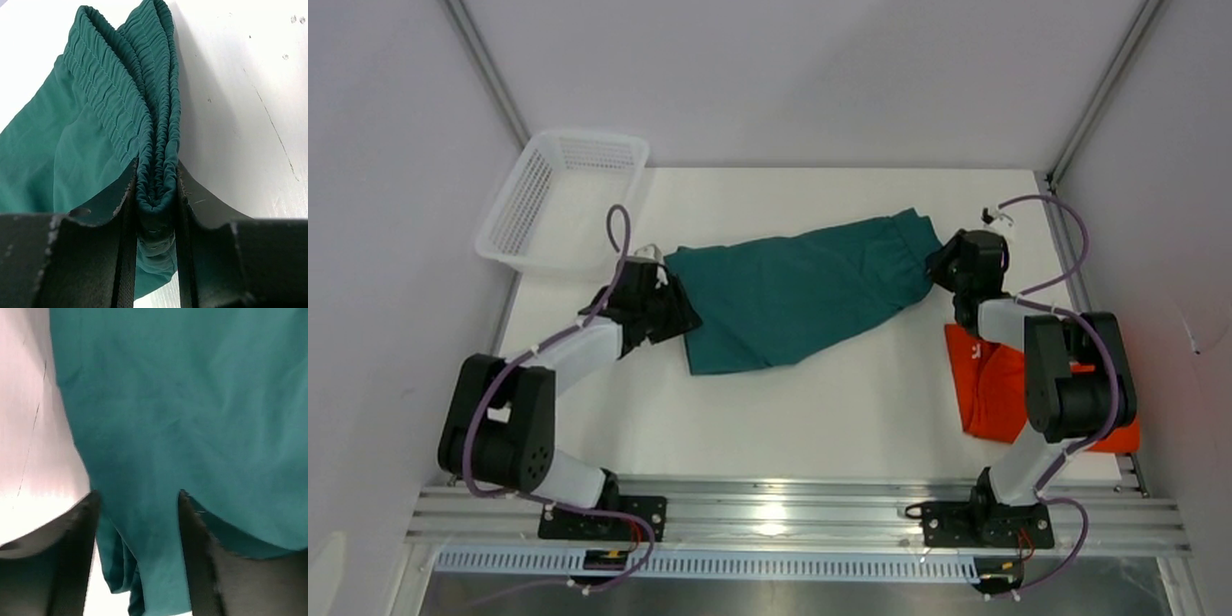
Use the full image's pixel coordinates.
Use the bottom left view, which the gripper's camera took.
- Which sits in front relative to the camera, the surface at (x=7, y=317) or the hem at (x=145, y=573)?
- The surface at (x=7, y=317)
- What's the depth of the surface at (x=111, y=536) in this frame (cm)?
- 17.3 centimeters
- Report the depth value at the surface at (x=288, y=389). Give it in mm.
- 229 millimeters
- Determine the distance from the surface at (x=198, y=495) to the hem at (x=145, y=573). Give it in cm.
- 6.6 centimeters
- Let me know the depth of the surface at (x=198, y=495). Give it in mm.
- 195 millimeters
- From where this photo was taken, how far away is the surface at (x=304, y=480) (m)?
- 0.251 meters
